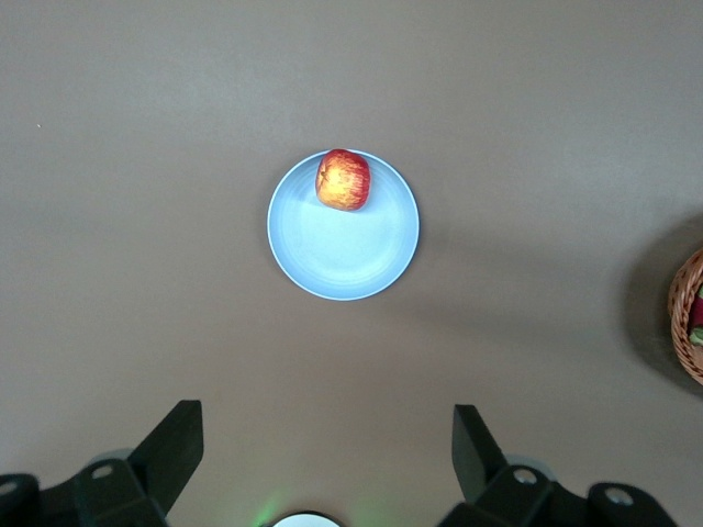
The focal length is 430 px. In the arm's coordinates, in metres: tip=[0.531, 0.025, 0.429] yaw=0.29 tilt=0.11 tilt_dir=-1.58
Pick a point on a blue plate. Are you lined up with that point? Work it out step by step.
Blue plate: at (343, 255)
Spot straight below the gripper: (357, 252)
Offset right in the image ≈ -0.020 m
Offset up in the image ≈ -0.004 m
Image right, in the arm's axes = (cos(yaw), sin(yaw)) = (cos(0.29), sin(0.29)) = (0.958, 0.286)
Image up, in the arm's axes = (-sin(yaw), cos(yaw)) = (-0.286, 0.958)
Move = offset right * image right + offset up * image up = -0.020 * (0.958, 0.286) + (-0.004) * (-0.286, 0.958) = (-0.018, -0.010) m
Goal = tip + move = (0.531, 0.025) + (-0.018, -0.010) = (0.513, 0.015) m
Length of the move = sqrt((-0.018)^2 + (-0.010)^2) = 0.021 m
Lined up (within 0.02 m)? 0.021 >= 0.02, so no
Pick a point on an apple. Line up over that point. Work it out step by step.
Apple: at (343, 181)
Spot straight below the gripper: (357, 252)
Offset right in the image ≈ -0.014 m
Offset up in the image ≈ 0.096 m
Image right, in the arm's axes = (cos(yaw), sin(yaw)) = (cos(0.29), sin(0.29)) = (0.958, 0.286)
Image up, in the arm's axes = (-sin(yaw), cos(yaw)) = (-0.286, 0.958)
Move = offset right * image right + offset up * image up = -0.014 * (0.958, 0.286) + 0.096 * (-0.286, 0.958) = (-0.041, 0.088) m
Goal = tip + move = (0.531, 0.025) + (-0.041, 0.088) = (0.490, 0.113) m
Length of the move = sqrt((-0.041)^2 + 0.088^2) = 0.097 m
Lined up before moving (within 0.02 m)? 0.097 >= 0.02, so no
